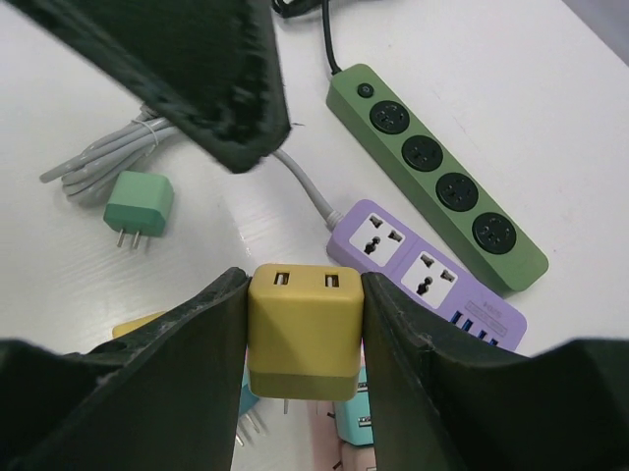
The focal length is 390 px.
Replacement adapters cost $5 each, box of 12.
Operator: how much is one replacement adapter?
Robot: $5
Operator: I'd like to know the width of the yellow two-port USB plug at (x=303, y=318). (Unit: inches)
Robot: 1.4
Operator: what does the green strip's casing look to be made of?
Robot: It looks like matte plastic.
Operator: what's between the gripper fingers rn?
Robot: a yellow block-shaped adapter
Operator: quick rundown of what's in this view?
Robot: A black gripper is in front of a white surface with power strips and small plug adapters on it. A green strip and a purple strip lie side by side, with a bundled grey cable and a green plug to the left. The gripper has a yellow block-shaped adapter between its fingers.
